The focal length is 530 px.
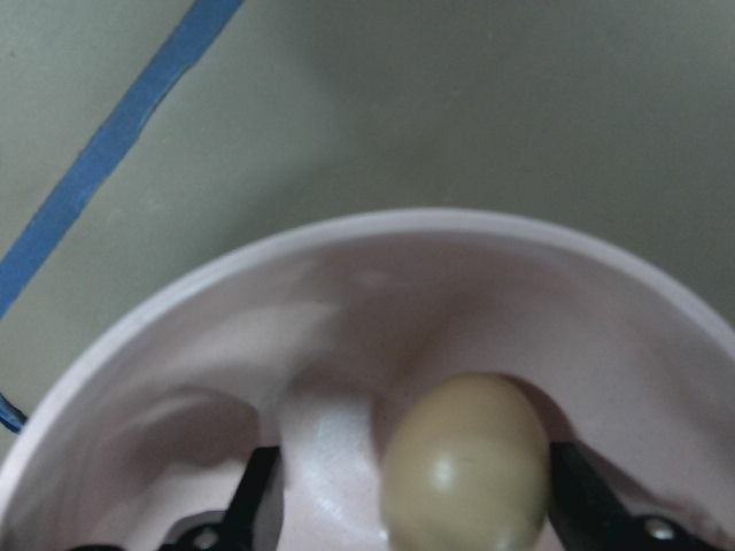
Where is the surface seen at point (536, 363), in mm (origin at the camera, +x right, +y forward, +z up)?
(47, 150, -24)

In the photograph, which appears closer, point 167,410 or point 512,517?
point 512,517

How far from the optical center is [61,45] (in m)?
0.14

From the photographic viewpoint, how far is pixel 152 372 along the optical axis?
0.489ft

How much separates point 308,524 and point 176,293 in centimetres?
7.7

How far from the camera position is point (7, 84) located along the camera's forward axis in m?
0.15

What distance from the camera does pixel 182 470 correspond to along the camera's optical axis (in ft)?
0.50

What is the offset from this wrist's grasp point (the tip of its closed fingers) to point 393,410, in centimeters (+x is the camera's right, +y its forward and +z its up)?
(-0.6, -0.7, 1.9)

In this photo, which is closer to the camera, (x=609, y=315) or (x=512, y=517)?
(x=512, y=517)

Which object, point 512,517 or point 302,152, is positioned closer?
point 512,517

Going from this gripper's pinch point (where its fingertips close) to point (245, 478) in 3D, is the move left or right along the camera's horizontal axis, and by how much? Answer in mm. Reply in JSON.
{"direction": "left", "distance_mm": 43}

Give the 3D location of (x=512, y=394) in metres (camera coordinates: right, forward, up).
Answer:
(0.039, 0.146, -0.032)

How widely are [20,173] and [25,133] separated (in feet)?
0.04

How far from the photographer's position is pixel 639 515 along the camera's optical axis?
0.11 metres

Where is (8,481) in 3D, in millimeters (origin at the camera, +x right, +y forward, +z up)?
(-101, 148, -57)

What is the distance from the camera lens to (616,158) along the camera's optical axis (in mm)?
151

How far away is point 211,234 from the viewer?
154 mm

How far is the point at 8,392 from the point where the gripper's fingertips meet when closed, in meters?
0.12

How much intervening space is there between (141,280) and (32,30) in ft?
0.24

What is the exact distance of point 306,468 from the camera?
0.504 ft

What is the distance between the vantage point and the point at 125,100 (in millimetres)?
148

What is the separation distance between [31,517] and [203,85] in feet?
0.41

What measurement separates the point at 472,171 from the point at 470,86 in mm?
23

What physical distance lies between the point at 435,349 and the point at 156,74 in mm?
109
